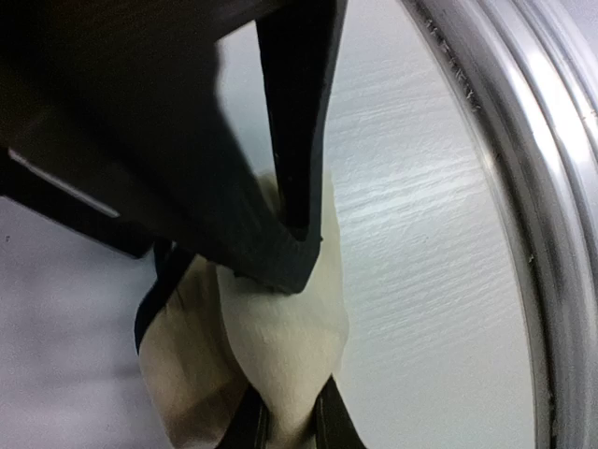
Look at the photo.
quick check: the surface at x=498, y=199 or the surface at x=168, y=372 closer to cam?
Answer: the surface at x=168, y=372
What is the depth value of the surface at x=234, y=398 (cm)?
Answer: 9.4 cm
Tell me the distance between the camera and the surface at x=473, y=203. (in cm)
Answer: 11.8 cm
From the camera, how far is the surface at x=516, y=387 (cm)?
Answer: 10.7 cm
